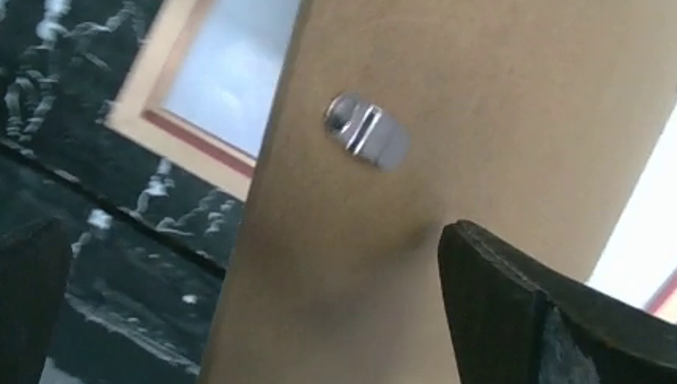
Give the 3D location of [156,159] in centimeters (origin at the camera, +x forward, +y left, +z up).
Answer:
(39.2, 10.7, 1.9)

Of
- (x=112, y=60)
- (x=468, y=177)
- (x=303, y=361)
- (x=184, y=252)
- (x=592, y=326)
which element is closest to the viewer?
(x=592, y=326)

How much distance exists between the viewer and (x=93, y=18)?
0.36 metres

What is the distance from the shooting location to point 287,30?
355mm

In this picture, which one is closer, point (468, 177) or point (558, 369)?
point (558, 369)

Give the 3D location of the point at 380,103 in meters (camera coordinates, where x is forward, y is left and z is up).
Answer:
(0.119, -0.007, 0.016)

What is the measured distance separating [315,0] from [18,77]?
337mm

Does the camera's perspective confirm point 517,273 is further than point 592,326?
Yes

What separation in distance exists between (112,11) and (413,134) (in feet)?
0.93

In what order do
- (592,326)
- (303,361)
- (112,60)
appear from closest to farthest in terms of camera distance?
(592,326) → (303,361) → (112,60)

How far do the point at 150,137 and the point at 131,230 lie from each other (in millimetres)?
66

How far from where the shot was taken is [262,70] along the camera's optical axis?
1.190 ft

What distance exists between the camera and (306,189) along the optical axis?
4.47 inches

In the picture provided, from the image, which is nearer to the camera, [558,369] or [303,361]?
[558,369]

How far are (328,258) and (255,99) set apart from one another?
25.1 centimetres

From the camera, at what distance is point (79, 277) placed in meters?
0.42

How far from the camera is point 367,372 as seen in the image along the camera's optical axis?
0.17 m

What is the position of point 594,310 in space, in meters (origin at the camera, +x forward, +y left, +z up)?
(0.095, -0.034, -0.016)

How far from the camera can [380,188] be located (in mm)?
133

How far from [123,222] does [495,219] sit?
0.28 metres

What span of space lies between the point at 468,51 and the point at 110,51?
0.28m

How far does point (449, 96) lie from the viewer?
0.14 metres

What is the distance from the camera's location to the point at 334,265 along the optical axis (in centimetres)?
13.3
